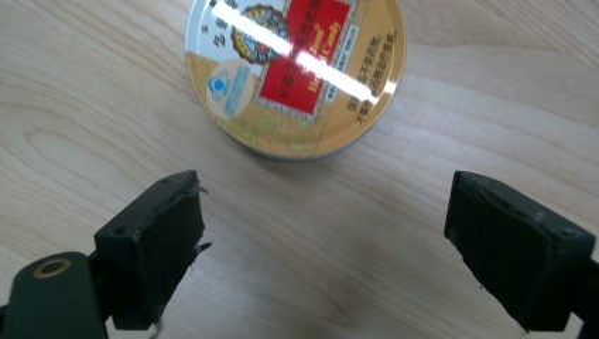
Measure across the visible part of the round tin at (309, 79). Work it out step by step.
Real size ≈ 6.4 cm
Edges: (192, 79), (399, 79)
Size in the image = 399 − 192 = 207 px
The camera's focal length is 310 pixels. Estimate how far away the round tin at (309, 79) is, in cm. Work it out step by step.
Distance = focal length × real size / size in the image = 310 × 6.4 / 207 = 9.6 cm
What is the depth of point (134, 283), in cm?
6.2
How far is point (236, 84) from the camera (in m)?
0.096
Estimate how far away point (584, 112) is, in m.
0.119
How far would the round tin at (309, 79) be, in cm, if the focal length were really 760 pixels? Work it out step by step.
Distance = focal length × real size / size in the image = 760 × 6.4 / 207 = 23.5 cm
